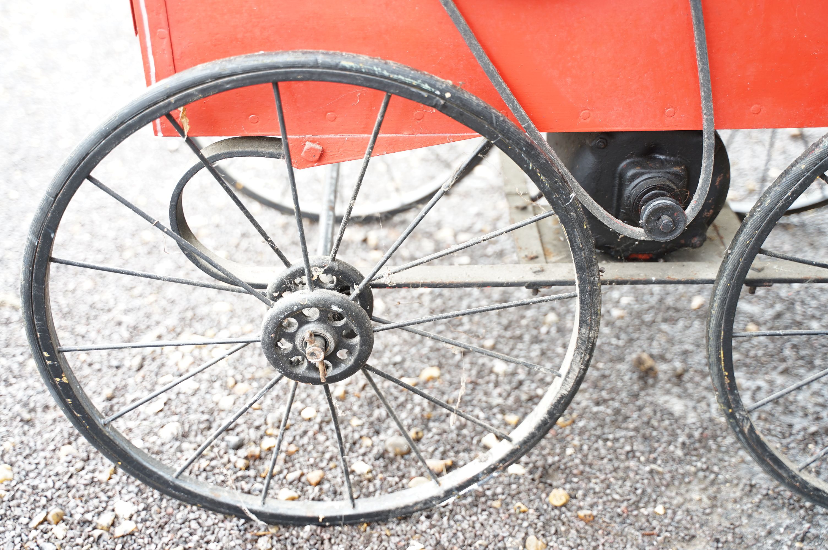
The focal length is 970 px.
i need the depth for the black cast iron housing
approximately 914 mm
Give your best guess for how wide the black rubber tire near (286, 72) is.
approximately 488 mm
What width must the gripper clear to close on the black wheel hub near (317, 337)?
approximately 101 mm
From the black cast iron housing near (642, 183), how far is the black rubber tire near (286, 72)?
approximately 357 mm
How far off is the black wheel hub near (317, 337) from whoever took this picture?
approximately 883 mm
